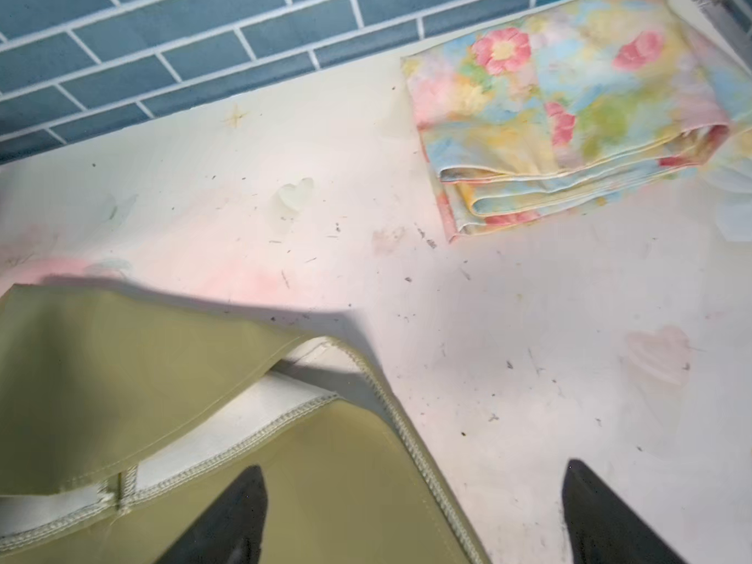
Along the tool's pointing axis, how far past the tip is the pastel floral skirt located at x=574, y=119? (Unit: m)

0.243 m ahead.

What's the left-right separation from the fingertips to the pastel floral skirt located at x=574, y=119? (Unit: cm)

Looks like 13.2 cm to the right.

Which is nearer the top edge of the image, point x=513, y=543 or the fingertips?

The fingertips are nearer the top of the image than point x=513, y=543.

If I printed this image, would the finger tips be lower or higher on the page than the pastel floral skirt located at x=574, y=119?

In the image, the finger tips appear lower than the pastel floral skirt located at x=574, y=119.

